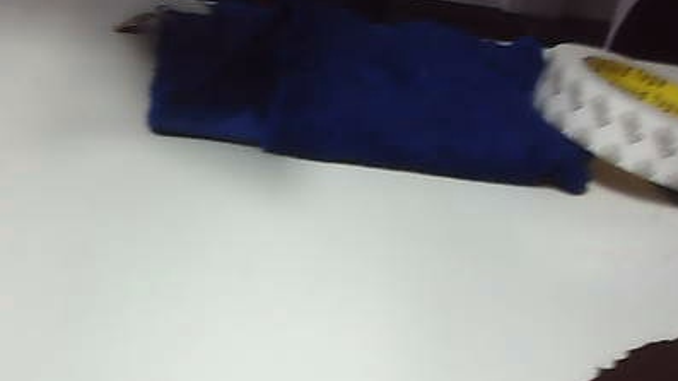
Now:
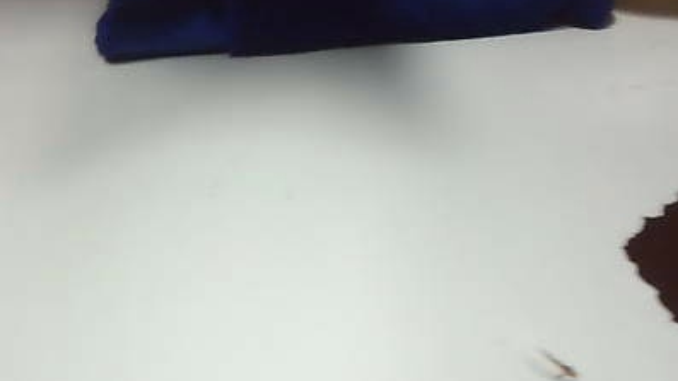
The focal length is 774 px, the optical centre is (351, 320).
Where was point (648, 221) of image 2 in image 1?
[601, 371]
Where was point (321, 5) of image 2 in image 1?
[351, 127]
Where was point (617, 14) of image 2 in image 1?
[591, 185]
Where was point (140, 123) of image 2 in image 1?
[181, 197]
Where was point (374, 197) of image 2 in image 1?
[382, 306]
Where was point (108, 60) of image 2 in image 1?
[153, 131]
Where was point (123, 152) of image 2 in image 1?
[166, 221]
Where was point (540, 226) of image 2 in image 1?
[516, 358]
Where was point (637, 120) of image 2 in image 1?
[599, 282]
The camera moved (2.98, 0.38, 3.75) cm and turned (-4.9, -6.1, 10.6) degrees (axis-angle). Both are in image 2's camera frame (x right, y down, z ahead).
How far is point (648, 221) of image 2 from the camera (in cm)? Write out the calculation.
Match in image 1: (601, 371)
Lens distortion: small
Corrected for the turn = (601, 371) rotated by (4.9, 6.1, -10.6) degrees = (695, 249)
Shift in x = 695 − 648 = 47 px
Pixels from centre = 695 − 351 = 344 px
Depth = (focal length × move right − pixels from centre × move ahead) ÷ shift = (774 × 2.98 − 344 × 3.75) ÷ 47 = (2306.52 − 1290) ÷ 47 = 1016.52 ÷ 47 = 21.6 cm
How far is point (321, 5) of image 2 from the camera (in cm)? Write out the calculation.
Match in image 1: (351, 127)
Lens distortion: small
Corrected for the turn = (351, 127) rotated by (4.9, 6.1, -10.6) degrees = (391, 50)
Shift in x = 391 − 321 = 70 px
Pixels from centre = 391 − 351 = 40 px
Depth = (focal length × move right − pixels from centre × move ahead) ÷ shift = (774 × 2.98 − 40 × 3.75) ÷ 70 = (2306.52 − 150) ÷ 70 = 2156.52 ÷ 70 = 30.8 cm
